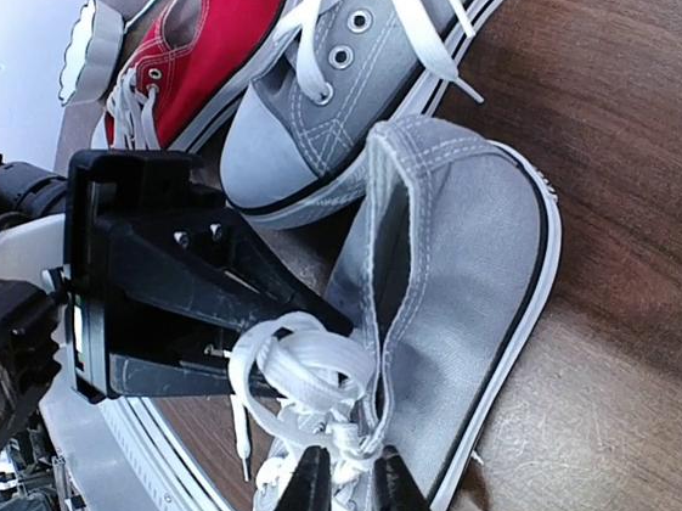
1. Which direction in the image should the red shoe at pixel <209, 44> move to be in line with the gripper? Say right or left.
right
2. To get to the grey canvas shoe at pixel <441, 280>, does the grey sneaker at pixel <382, 20> need to travel up or down in the frame?
down
3. If the goal is to move the gripper away from the grey sneaker at pixel <382, 20>, is the correct sideways direction left or right?
left
4. Express, in the camera's frame, the shift needed to bring the grey canvas shoe at pixel <441, 280> to the location of the red shoe at pixel <209, 44>: left/right, up/down, forward/back. Roughly is fine.
left: 4 in, then up: 5 in, then forward: 3 in
5. The red shoe at pixel <209, 44> is the target. Does the grey sneaker at pixel <382, 20> need to go farther from the camera or closer to it to reach it? Answer with one word.
farther
